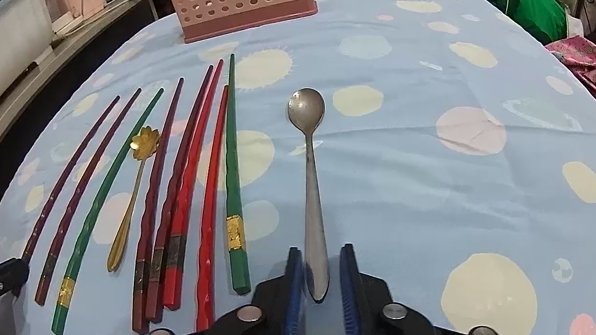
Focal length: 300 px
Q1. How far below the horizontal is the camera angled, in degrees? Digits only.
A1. 47

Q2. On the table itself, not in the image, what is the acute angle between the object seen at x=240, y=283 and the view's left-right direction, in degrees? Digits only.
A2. 83

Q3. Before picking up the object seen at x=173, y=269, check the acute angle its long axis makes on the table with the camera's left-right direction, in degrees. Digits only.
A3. 87

